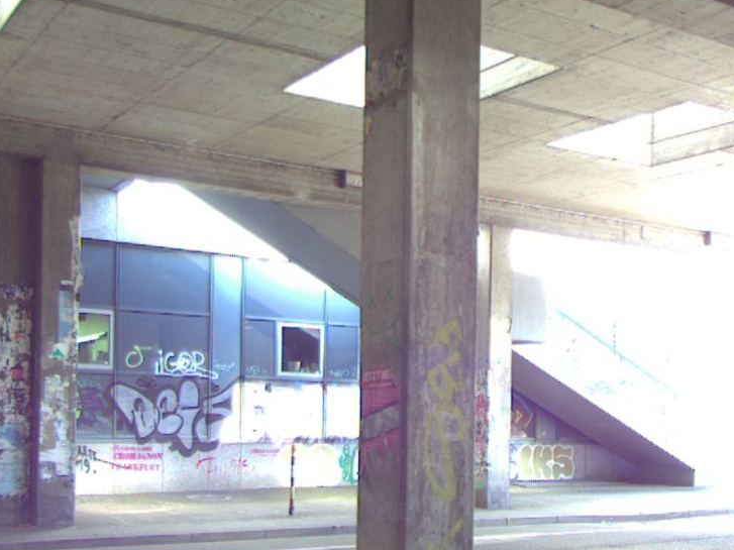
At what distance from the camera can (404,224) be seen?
5.41 metres

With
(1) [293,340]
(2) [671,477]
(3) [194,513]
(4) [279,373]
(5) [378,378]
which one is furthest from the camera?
(1) [293,340]

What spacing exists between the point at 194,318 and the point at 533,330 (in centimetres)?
590

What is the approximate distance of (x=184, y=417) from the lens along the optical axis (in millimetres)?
17072

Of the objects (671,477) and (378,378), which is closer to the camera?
(378,378)

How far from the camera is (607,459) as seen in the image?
22.4 meters

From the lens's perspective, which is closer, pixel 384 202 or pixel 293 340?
pixel 384 202

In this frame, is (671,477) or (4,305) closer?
(4,305)

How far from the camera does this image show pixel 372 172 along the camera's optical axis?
564 cm

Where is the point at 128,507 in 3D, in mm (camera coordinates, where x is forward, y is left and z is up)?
(13804, 3385, -3156)

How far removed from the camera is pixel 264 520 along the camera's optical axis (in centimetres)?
1264

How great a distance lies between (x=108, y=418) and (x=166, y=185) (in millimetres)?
3945

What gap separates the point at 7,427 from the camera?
1221 centimetres

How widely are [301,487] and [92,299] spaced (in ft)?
15.3

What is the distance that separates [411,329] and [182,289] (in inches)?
488

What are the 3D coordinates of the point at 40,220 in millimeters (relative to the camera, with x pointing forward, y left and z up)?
(12505, 4060, 629)

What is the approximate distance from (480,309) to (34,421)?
7.26 m

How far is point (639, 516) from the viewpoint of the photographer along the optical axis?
48.6 feet

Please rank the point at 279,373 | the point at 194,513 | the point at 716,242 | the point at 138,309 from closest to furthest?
the point at 194,513
the point at 138,309
the point at 279,373
the point at 716,242

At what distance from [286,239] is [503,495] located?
551 centimetres

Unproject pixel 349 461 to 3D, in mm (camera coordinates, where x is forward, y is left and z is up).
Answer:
(5576, 98, -1017)

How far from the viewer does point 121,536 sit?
11452 mm

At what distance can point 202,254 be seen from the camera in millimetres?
17533
